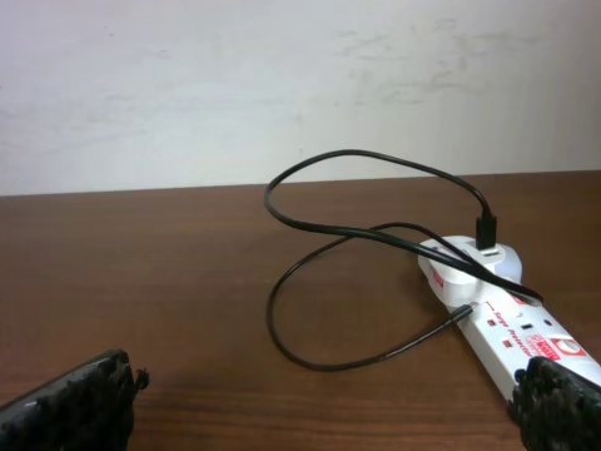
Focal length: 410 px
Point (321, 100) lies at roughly 57.1 centimetres from the camera.
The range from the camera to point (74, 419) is 7.7 centimetres.
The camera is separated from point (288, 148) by 61.1 centimetres.
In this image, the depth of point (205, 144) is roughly 62.4 centimetres.
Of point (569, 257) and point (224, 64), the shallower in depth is point (569, 257).
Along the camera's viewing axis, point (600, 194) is 49.8 centimetres out.
